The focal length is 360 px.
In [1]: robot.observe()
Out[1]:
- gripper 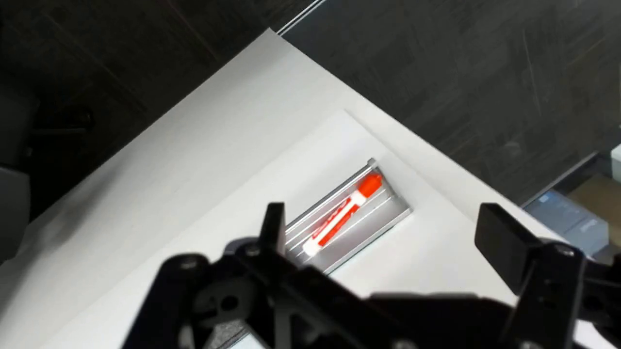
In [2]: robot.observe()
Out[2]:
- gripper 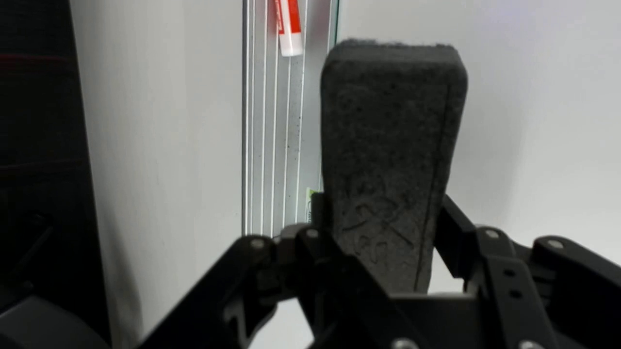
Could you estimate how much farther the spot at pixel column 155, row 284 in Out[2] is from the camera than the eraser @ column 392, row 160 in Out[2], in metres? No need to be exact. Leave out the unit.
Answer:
0.6
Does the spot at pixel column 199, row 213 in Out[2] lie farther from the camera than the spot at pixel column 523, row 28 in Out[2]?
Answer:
yep
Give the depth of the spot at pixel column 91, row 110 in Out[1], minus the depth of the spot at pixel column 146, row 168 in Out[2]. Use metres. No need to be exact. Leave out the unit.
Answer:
0.5
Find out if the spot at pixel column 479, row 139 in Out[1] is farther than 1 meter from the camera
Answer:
yep
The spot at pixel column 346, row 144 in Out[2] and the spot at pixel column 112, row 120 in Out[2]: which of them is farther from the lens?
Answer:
spot at pixel column 112, row 120 in Out[2]
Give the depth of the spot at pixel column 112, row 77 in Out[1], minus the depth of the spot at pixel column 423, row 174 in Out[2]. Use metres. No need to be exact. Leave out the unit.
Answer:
1.1
